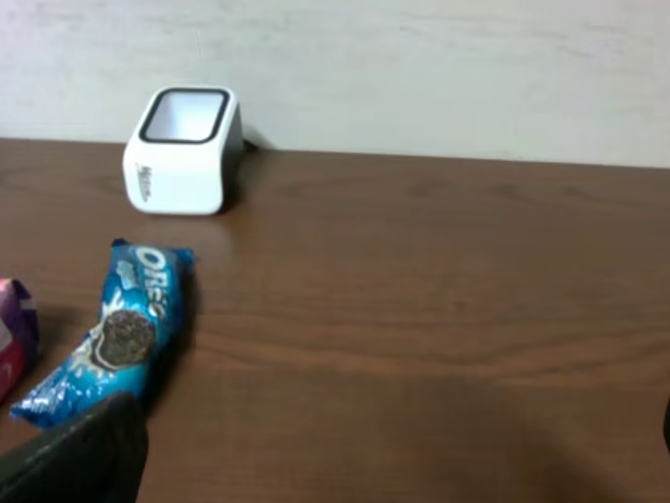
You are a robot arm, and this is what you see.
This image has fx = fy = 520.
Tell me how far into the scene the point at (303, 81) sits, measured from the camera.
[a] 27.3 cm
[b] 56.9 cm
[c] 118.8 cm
[b]
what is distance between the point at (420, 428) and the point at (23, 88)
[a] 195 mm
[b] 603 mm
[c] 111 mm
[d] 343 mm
[b]
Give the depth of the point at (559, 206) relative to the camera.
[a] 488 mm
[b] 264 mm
[a]
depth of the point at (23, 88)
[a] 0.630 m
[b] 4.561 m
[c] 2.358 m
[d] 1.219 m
[a]
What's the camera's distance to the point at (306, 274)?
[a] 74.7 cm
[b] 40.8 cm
[b]
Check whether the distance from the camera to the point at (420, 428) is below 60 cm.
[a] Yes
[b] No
[a]
